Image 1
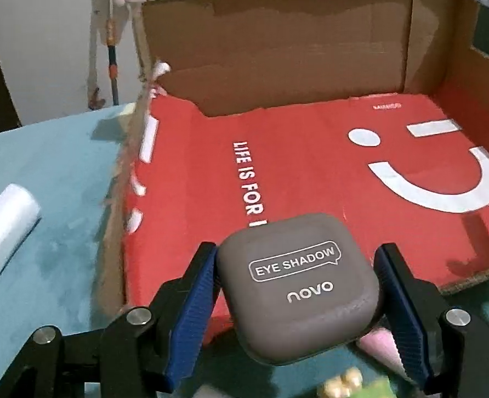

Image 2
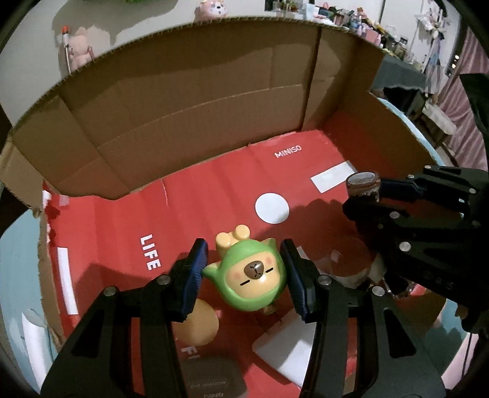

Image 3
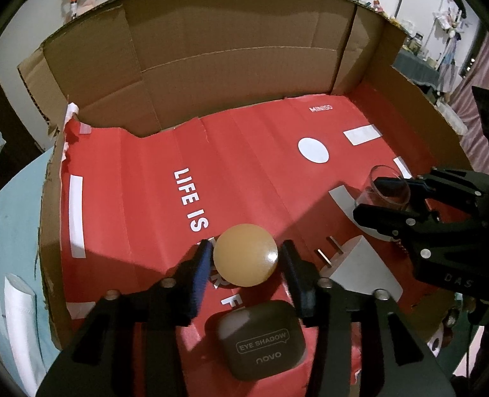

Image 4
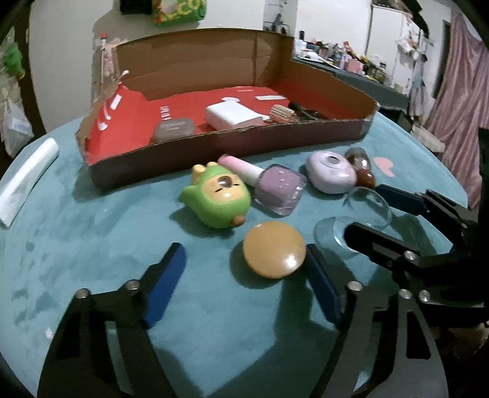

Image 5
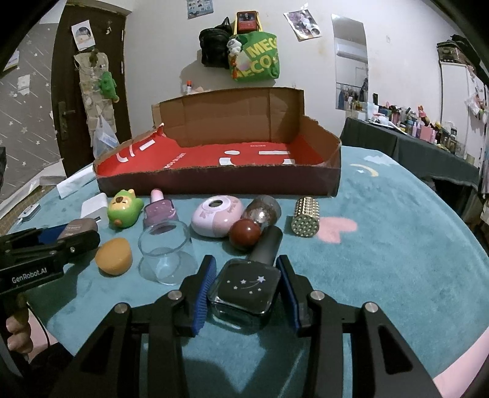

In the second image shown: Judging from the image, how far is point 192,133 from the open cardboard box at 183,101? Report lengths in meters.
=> 0.035 m
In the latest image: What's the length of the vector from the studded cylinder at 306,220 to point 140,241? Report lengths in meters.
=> 0.131 m
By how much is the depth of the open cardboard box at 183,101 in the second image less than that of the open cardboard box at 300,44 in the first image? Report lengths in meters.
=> 0.185 m
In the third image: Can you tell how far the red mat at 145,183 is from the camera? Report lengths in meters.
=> 0.141 m
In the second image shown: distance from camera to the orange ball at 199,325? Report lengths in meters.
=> 0.105 m
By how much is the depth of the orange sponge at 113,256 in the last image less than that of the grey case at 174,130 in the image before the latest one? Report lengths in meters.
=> 0.061 m
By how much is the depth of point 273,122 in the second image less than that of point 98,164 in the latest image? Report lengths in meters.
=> 0.035 m
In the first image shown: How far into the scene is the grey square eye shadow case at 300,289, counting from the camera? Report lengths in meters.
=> 0.098 m
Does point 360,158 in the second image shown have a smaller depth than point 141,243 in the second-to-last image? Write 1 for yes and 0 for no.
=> 0
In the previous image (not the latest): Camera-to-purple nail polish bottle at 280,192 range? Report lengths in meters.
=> 0.139 m
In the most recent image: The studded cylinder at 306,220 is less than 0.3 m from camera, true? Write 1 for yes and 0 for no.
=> 1
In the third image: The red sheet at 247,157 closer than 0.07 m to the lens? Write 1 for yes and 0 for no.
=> 0
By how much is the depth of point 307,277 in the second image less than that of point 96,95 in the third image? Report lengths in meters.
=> 0.028 m
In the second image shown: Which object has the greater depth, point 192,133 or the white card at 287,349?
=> point 192,133
